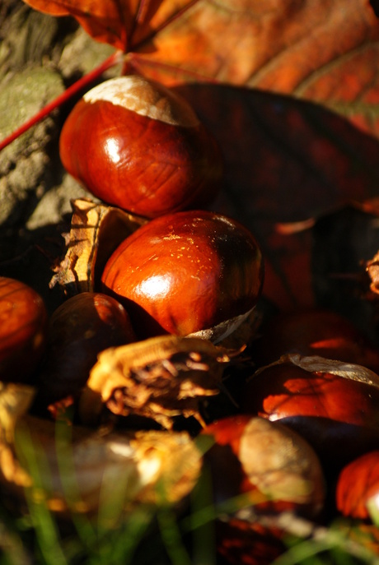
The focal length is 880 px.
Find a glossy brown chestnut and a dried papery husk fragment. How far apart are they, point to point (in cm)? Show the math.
Glossy brown chestnut: pixel (140, 149), depth ≈ 19.2 cm
Dried papery husk fragment: pixel (105, 466), depth ≈ 15.5 cm
Difference in the image plane ≈ 6.2 cm
Depth difference = 19.2 − 15.5 = 3.7 cm
Total distance = √(difference in the image plane² + depth difference²) = √(6.2² + 3.7²) = 7.2 cm
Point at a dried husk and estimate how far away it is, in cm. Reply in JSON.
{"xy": [155, 380], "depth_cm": 16.0}
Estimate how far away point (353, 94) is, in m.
0.217
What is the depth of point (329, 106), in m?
0.217
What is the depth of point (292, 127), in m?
0.218
